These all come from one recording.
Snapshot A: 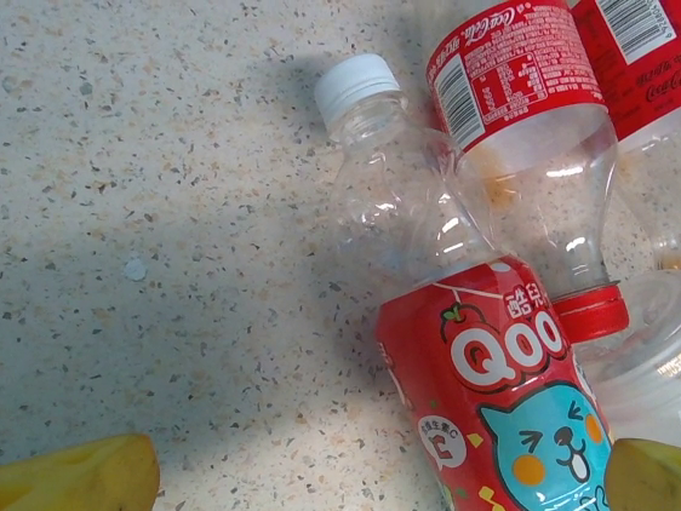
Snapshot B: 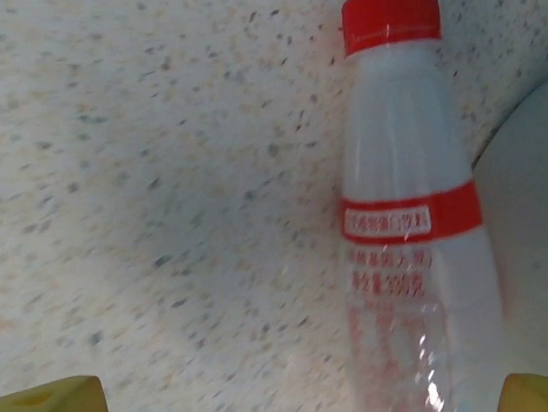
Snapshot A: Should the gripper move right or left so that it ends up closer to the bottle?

right

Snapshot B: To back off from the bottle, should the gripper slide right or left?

left

